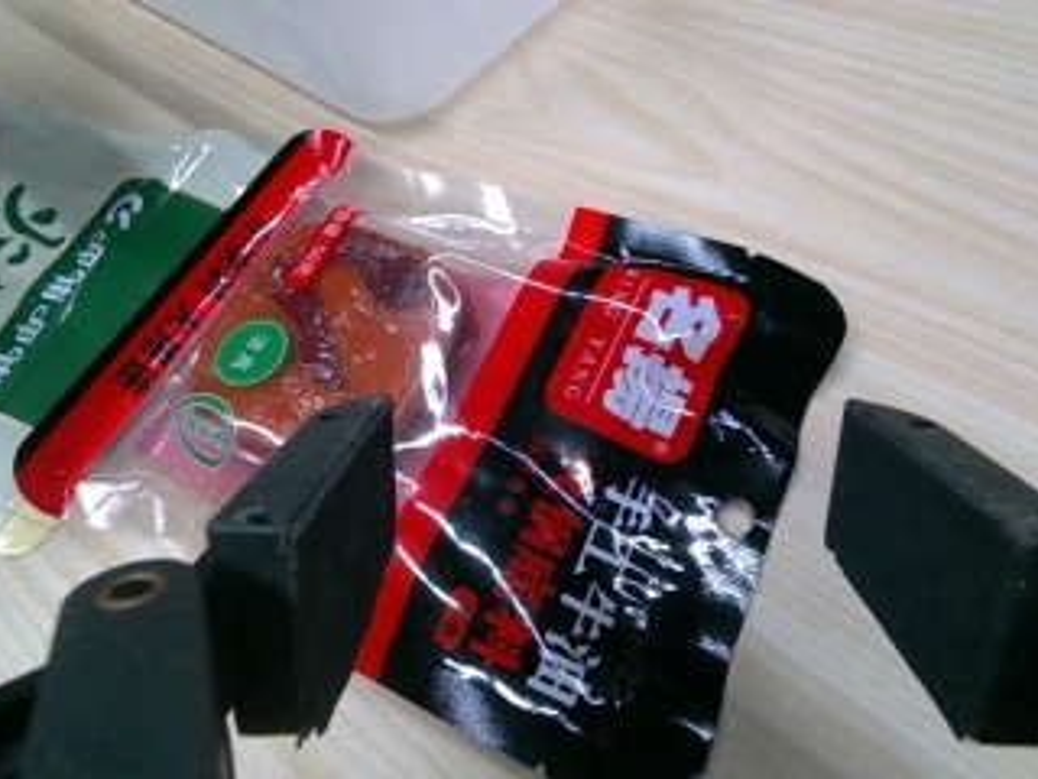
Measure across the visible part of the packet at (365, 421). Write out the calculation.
Physical span: about 15.4 cm
Edges: (122, 344), (765, 549)
Span in pixels = sqrt((765 - 122)^2 + (549 - 344)^2) = 675 px
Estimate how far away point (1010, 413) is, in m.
0.149
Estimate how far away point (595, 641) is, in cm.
12.7
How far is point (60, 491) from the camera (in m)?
0.152
